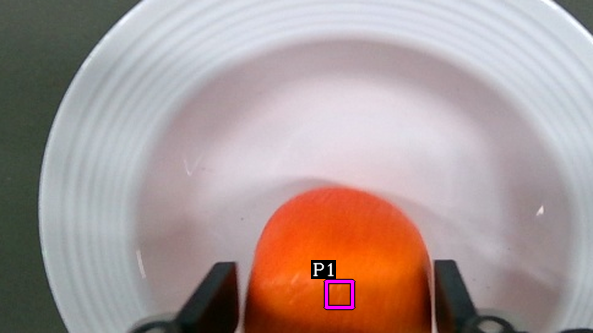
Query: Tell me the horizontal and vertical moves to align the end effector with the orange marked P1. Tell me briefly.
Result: Just 0.3 centimetres to the right and 1.7 centimetres up.
